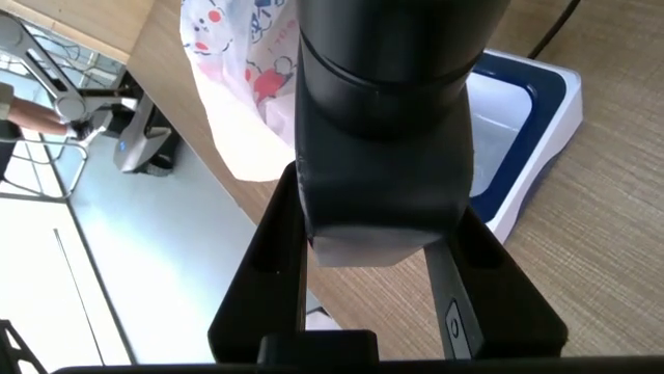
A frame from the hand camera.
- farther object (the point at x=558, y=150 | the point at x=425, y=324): point at x=425, y=324
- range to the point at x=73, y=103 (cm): 108
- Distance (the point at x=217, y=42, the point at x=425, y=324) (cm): 31
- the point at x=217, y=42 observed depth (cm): 33
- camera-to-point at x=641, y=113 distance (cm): 19
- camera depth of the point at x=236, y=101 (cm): 30
